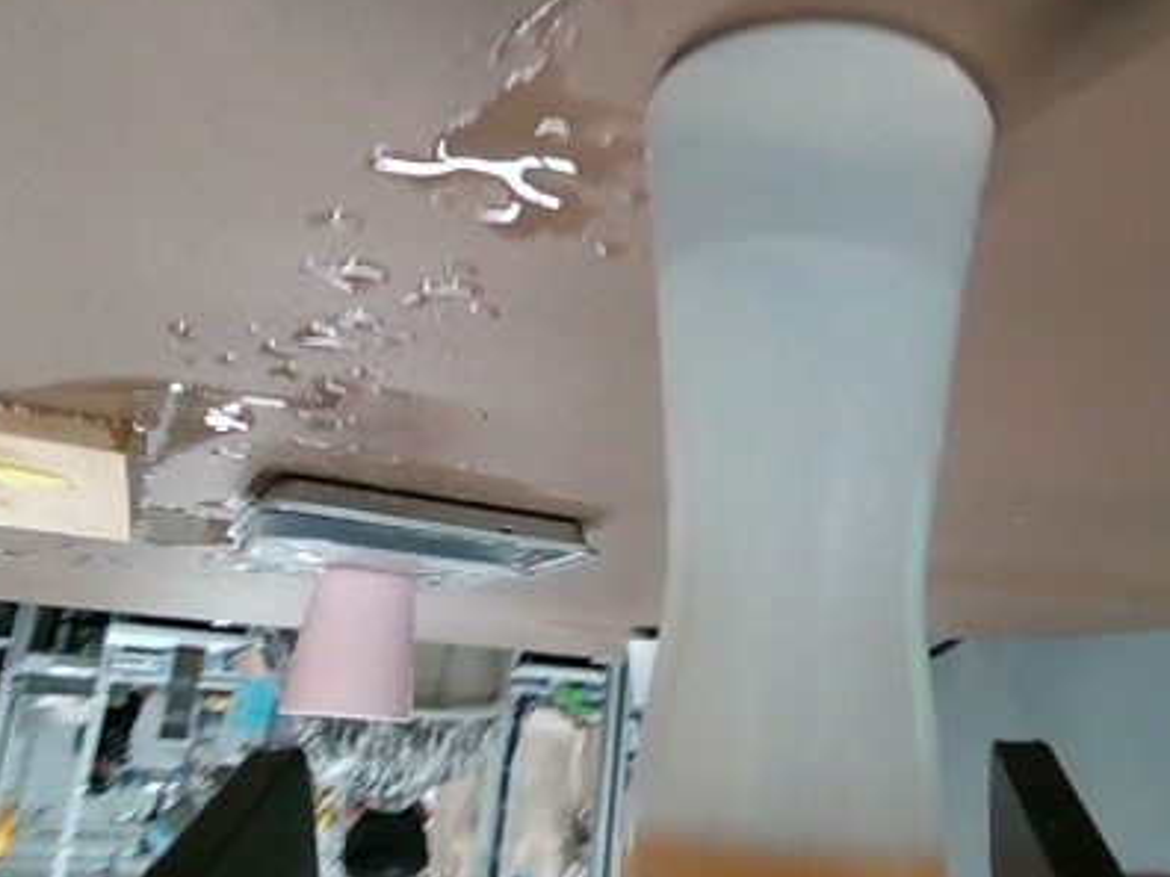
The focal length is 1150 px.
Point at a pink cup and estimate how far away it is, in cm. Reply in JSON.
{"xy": [353, 668], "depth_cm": 64.5}
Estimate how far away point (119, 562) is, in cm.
109.1
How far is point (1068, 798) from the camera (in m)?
0.13
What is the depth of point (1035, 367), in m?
0.38
